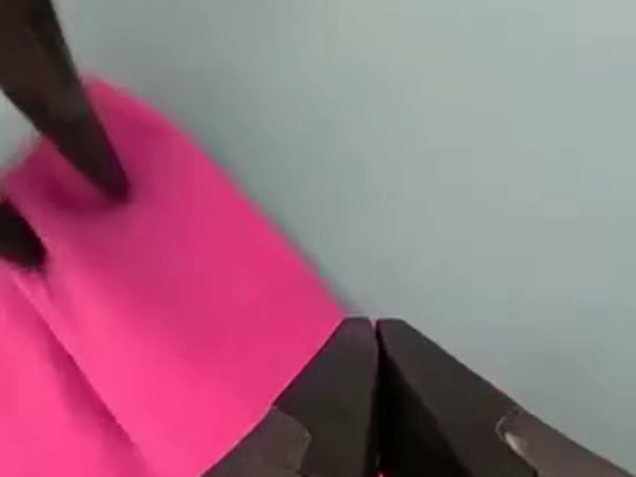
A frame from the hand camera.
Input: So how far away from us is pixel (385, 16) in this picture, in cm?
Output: Approx. 22.9 cm.
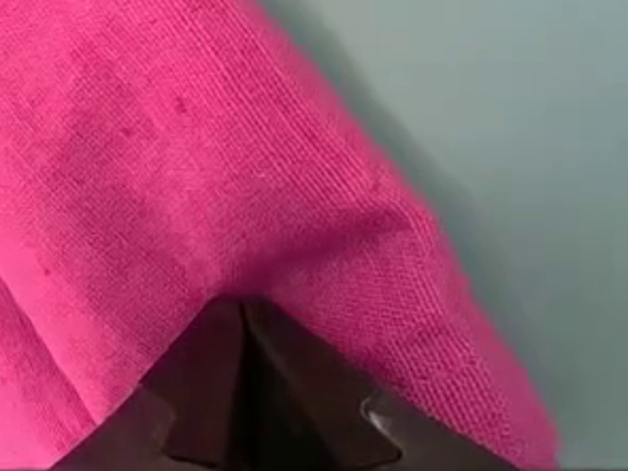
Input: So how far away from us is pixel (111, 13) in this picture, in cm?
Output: Approx. 10.0 cm.
